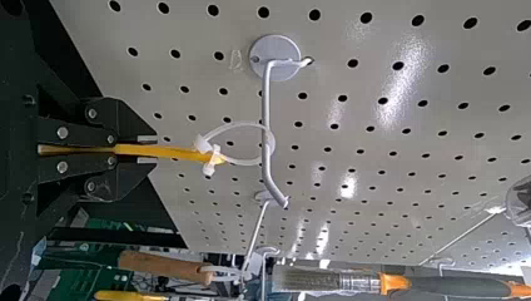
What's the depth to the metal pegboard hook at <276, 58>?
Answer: 173 mm
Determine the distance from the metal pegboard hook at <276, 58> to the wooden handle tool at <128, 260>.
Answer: 230 mm
